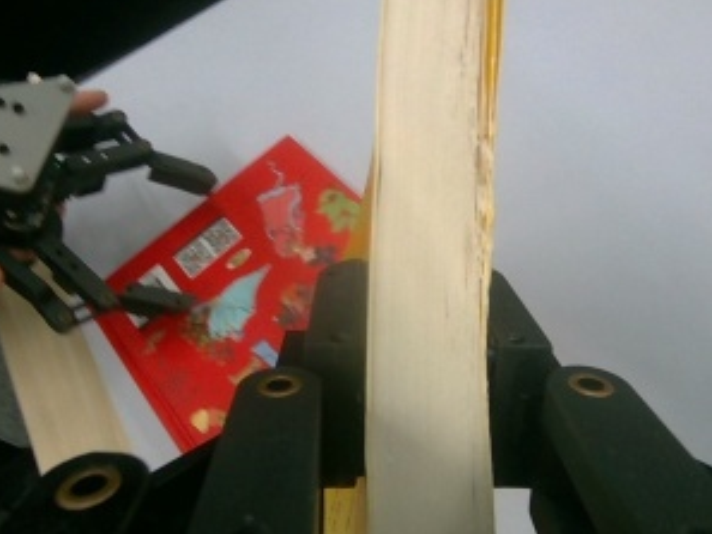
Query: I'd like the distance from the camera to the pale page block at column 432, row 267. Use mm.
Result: ~75 mm.
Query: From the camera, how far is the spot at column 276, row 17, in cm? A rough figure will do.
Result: ~43 cm.
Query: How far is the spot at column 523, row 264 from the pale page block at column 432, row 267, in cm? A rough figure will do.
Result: ~25 cm.
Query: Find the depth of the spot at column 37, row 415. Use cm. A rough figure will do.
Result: ~34 cm.
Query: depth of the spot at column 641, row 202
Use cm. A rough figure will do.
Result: ~31 cm.
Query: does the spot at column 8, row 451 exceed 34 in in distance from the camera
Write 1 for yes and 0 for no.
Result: 0
